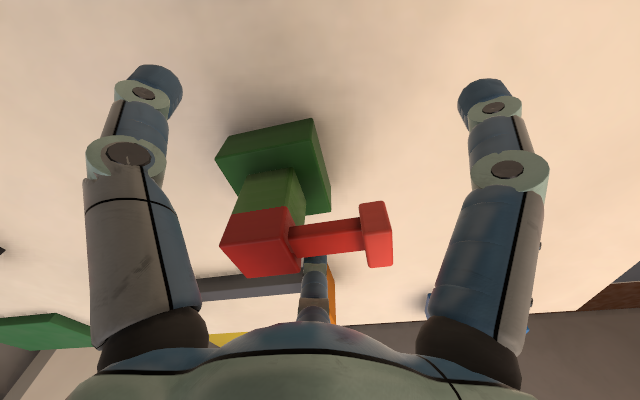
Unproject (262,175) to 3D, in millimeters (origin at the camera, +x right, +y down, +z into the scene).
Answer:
(-40, -17, 162)

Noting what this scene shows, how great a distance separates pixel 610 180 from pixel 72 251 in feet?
1.953

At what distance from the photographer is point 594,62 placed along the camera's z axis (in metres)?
0.146

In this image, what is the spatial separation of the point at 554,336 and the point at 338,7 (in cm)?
310.0

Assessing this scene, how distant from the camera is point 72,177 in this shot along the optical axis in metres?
0.217

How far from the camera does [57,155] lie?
200 millimetres

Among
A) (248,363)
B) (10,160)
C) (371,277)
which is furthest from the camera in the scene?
(371,277)

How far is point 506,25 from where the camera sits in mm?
134

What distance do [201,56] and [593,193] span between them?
13.85 inches

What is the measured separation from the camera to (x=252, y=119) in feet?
0.575

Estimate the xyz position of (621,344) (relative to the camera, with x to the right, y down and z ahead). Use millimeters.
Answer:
(2484, 1191, 1915)

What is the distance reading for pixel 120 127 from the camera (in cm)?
7.0

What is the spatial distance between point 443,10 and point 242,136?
147 mm

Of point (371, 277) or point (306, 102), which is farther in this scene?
point (371, 277)

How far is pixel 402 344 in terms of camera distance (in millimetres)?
2260

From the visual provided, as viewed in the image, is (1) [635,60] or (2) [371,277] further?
(2) [371,277]

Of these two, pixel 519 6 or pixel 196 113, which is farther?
pixel 196 113

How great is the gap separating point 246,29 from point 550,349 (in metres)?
3.070

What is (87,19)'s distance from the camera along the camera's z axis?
135 mm

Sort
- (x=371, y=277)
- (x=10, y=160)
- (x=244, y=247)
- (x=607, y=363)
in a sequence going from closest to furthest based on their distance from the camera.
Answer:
1. (x=244, y=247)
2. (x=10, y=160)
3. (x=371, y=277)
4. (x=607, y=363)

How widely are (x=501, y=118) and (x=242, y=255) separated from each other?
0.129 m

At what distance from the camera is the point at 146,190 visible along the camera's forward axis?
0.061 m

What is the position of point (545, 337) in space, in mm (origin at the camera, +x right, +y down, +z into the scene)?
(1994, 1216, 2055)
